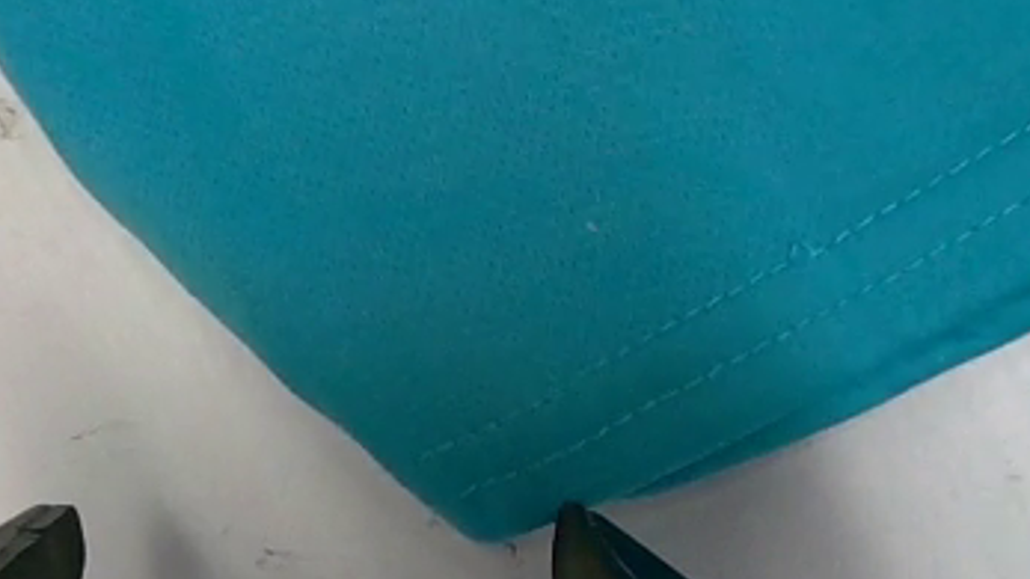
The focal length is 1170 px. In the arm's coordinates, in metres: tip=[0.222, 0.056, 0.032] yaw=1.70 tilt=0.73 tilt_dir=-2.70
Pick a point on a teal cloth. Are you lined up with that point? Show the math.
Teal cloth: pixel (621, 72)
Spot straight below the gripper: (364, 490)
Gap right in the image ≈ 0.035 m
Gap up in the image ≈ 0.059 m
Image right, in the arm's axes = (cos(yaw), sin(yaw)) = (cos(1.70), sin(1.70)) = (-0.129, 0.992)
Image up, in the arm's axes = (-sin(yaw), cos(yaw)) = (-0.992, -0.129)
Move = gap right · image right + gap up · image up = 0.035 · (-0.129, 0.992) + 0.059 · (-0.992, -0.129) = (-0.063, 0.027) m
Target = tip + move = (0.222, 0.056) + (-0.063, 0.027) = (0.159, 0.083) m
Length of the move = √((-0.063)² + 0.027²) = 0.069 m
Lined up (within 0.02 m)? 0.069 ≥ 0.02, so no
